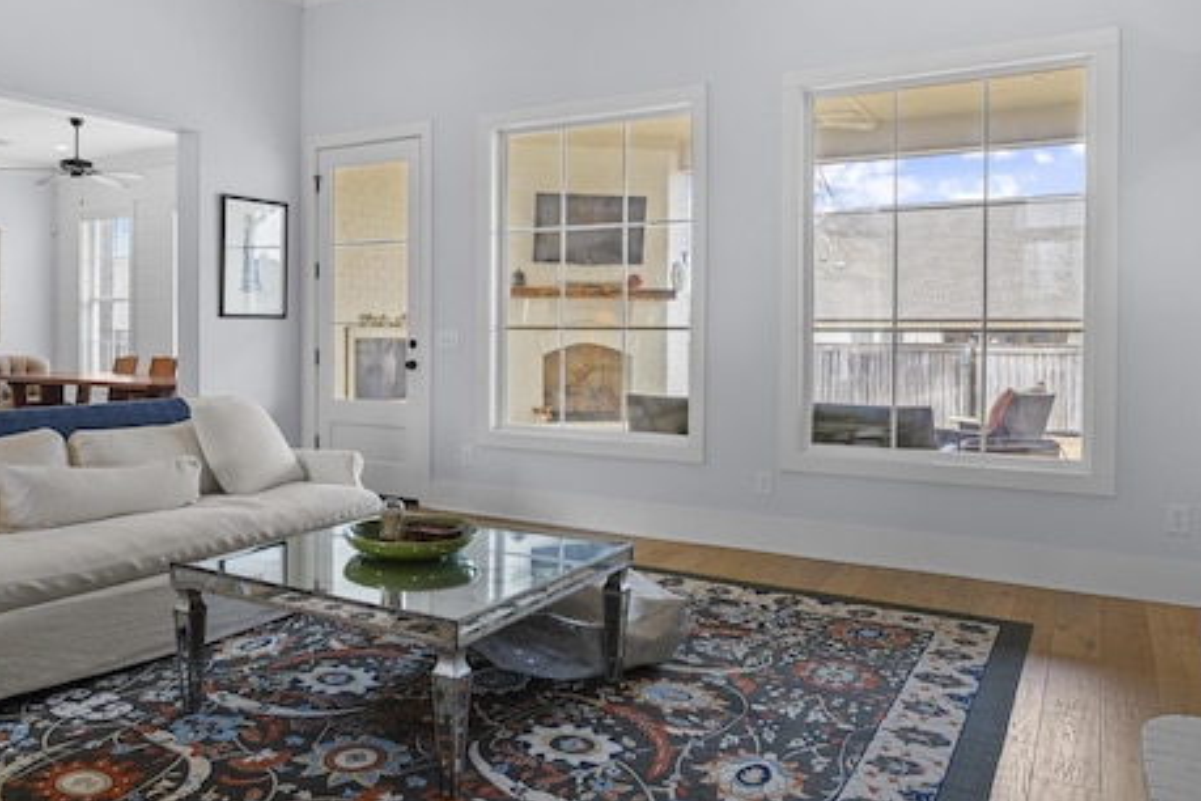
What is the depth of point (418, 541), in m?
2.85
